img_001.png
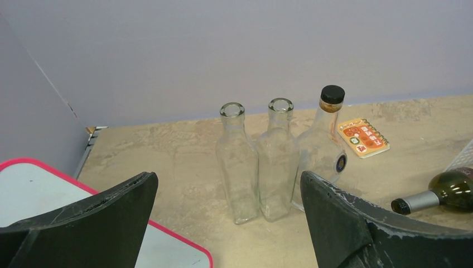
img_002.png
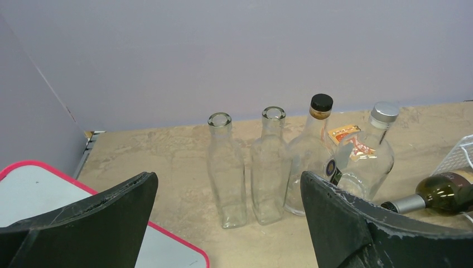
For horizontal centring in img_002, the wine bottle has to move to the left.
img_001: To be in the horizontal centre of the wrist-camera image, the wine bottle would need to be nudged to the left.
